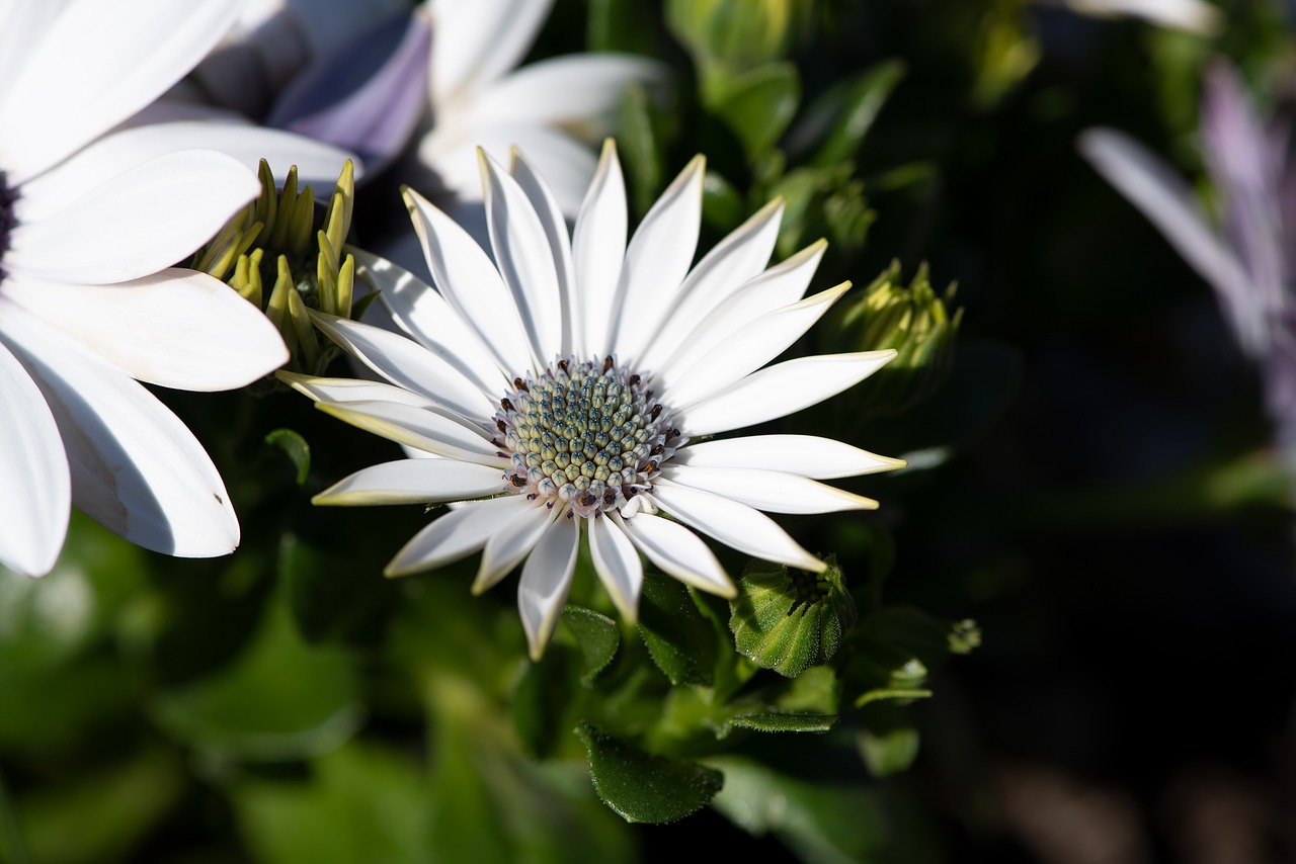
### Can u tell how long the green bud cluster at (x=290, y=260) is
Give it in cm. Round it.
About 2 centimeters

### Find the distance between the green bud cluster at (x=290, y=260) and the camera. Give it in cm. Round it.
About 17 centimeters

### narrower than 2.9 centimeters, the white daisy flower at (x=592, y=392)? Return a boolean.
False

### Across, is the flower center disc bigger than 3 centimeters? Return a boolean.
False

